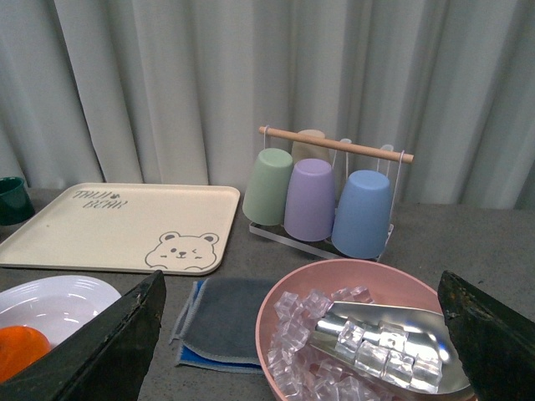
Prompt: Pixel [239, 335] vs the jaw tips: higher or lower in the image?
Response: lower

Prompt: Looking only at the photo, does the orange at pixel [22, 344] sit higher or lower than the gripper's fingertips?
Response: lower

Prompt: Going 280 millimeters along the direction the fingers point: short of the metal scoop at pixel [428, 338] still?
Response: nope

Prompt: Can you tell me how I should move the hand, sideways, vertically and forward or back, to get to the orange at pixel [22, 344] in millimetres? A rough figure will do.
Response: 261 millimeters left, 226 millimeters down, 145 millimeters forward

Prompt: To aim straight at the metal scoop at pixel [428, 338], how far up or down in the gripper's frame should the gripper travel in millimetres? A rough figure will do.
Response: 185 millimeters down

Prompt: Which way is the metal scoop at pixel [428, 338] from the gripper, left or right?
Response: right

